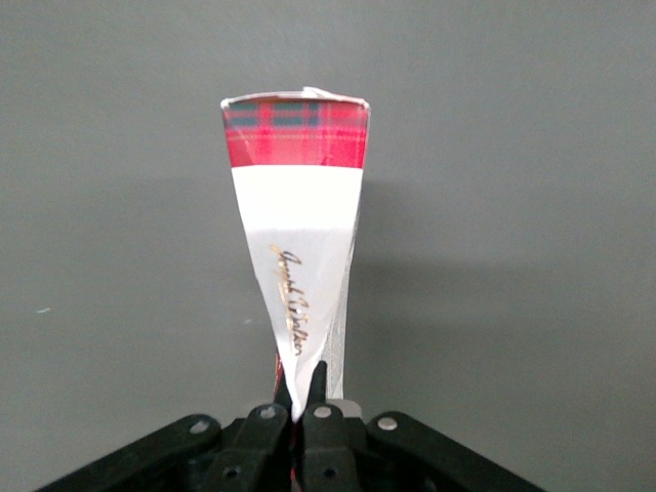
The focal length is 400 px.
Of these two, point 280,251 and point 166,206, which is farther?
point 166,206

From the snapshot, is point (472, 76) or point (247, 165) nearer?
point (247, 165)

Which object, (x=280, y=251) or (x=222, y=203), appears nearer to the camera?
(x=280, y=251)

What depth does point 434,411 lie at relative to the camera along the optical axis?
16.07 inches

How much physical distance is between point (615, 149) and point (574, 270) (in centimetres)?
11.1

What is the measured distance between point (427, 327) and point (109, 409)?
0.339 meters

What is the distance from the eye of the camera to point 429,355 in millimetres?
392

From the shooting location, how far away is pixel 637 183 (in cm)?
34.8

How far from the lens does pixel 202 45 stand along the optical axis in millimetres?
324

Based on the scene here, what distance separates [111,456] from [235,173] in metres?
0.086

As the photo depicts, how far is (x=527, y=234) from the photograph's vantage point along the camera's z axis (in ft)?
1.182

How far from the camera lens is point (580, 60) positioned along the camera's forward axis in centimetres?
32.4

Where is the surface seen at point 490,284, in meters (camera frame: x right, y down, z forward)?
(0.150, 0.031, 0.373)

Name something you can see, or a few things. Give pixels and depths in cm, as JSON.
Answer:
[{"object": "box", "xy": [297, 236], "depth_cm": 12.9}]

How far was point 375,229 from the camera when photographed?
36.1cm

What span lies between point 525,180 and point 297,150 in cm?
28.8

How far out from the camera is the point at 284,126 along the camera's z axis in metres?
0.127

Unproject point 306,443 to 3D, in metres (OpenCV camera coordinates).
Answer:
(-0.006, 0.049, 0.101)
